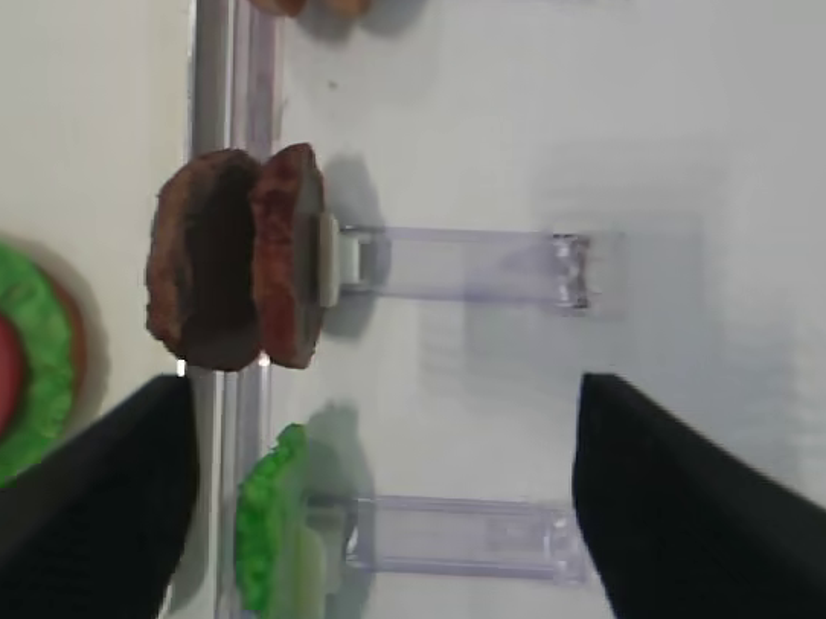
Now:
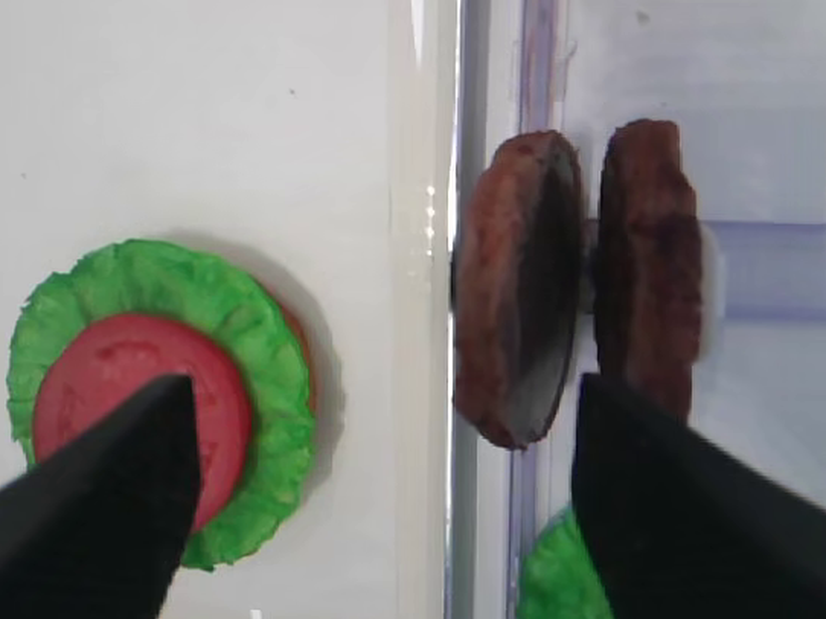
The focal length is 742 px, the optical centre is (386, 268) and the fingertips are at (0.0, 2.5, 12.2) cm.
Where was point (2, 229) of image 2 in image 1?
out of view
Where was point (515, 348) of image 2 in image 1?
[187, 287]
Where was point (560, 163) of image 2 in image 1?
[241, 172]
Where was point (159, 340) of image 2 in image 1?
out of view
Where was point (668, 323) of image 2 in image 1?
[269, 260]
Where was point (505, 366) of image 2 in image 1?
[176, 297]
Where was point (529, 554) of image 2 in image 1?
[246, 480]
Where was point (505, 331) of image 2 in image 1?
[176, 272]
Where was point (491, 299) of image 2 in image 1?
[163, 247]
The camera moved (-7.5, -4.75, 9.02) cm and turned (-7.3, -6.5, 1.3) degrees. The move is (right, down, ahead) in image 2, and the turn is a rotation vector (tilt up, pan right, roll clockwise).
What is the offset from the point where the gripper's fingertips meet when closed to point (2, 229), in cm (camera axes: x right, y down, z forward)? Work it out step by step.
In image 1: out of view, so can't triangulate
Depth by eye ~ 29.9 cm
Right of the camera ~ -15.3 cm
Down from the camera ~ -1.6 cm
Offset = (right, down, depth) - fingertips = (-15.3, -1.6, 29.9) - (0.0, 2.5, 12.2) = (-15.3, -4.1, 17.7) cm
Would closing now pinch that exact spot? no
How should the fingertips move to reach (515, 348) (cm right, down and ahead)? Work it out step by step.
In image 1: (187, 287)
Lens distortion: small
With the camera's turn undone = (187, 287) rotated by (7.3, 6.5, -1.3) degrees = (274, 196)
Parallax in x = 274 - 515 = -241 px
Pixels from centre = 274 - 386 = -112 px
Depth = (focal length * move right - pixels from centre * move ahead) / parallax = (742 * (-7.5) - (-112) * 9.02) / (-241) = (-5565 - (-1010.24)) / (-241) = -4554.76 / (-241) = 18.9 cm
Right of the camera = (x - centre x) * depth / focal length = (515 - 386) * 18.9 / 742 = 3.3 cm
Down from the camera = (y - centre y) * depth / focal length = (348 - 268) * 18.9 / 742 = 2.0 cm
Offset = (right, down, depth) - fingertips = (3.3, 2.0, 18.9) - (0.0, 2.5, 12.2) = (3.3, -0.5, 6.7) cm
Would closing now pinch that exact spot? no
